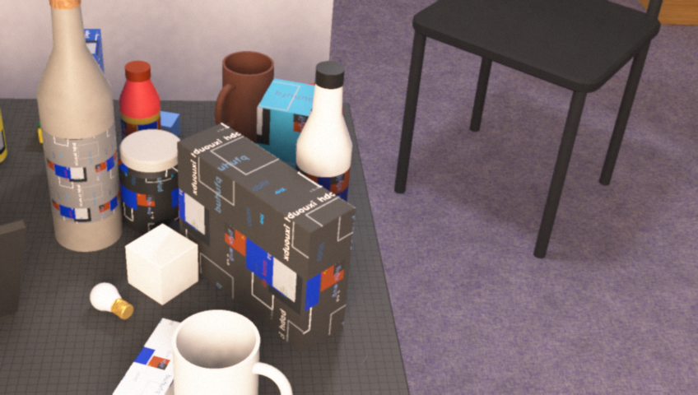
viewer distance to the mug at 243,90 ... 48.6 in
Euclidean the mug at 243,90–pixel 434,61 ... 68.6 in
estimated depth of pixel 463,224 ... 88.7 in
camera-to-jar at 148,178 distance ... 41.5 in
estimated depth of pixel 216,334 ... 35.0 in
